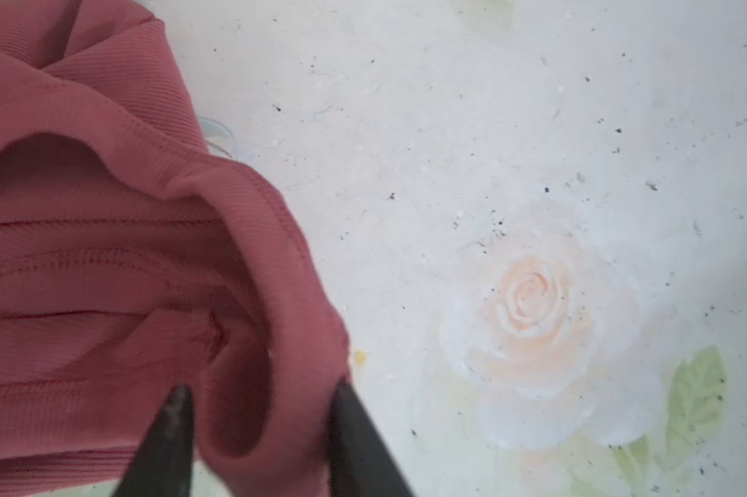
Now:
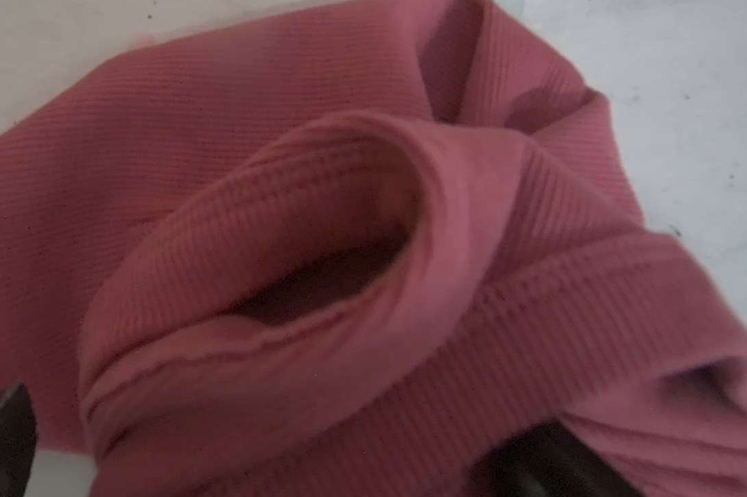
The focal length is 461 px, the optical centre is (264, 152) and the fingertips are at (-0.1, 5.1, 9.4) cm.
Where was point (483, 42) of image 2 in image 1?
[82, 2]
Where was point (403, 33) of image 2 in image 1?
[35, 6]
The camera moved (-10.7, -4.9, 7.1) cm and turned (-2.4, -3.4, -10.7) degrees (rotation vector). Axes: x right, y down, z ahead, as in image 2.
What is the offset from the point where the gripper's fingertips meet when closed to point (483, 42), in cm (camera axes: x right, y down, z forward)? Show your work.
In image 1: (82, 2)
Lens distortion: small
Without the rotation = (82, 2) rotated by (2.4, 3.4, 10.7) degrees = (143, -45)
Disparity in x = 143 − 483 = -340 px
Pixels from centre = 143 − 264 = -121 px
Depth = (focal length × move right − pixels from centre × move ahead) / disparity = (461 × (-10.7) − (-121) × 7.1) / (-340) = (-4932.7 − (-859.1)) / (-340) = -4073.6 / (-340) = 12.0 cm
Right of the camera ≈ 5.7 cm
Down from the camera ≈ -2.7 cm
From the fingertips = (right, down, depth) − fingertips = (5.7, -2.7, 12.0) − (-0.1, 5.1, 9.4) = (5.8, -7.8, 2.6) cm
Between the fingers? no
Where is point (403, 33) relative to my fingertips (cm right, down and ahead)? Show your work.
In image 1: (35, 6)
Lens distortion: small
Without the rotation = (35, 6) rotated by (2.4, 3.4, 10.7) degrees = (97, -49)
Disparity in x = 97 − 403 = -306 px
Pixels from centre = 97 − 264 = -167 px
Depth = (focal length × move right − pixels from centre × move ahead) / disparity = (461 × (-10.7) − (-167) × 7.1) / (-306) = (-4932.7 − (-1185.7)) / (-306) = -3747 / (-306) = 12.2 cm
Right of the camera ≈ 3.7 cm
Down from the camera ≈ -2.9 cm
From the fingertips = (right, down, depth) − fingertips = (3.7, -2.9, 12.2) − (-0.1, 5.1, 9.4) = (3.8, -8.0, 2.8) cm
Between the fingers? no
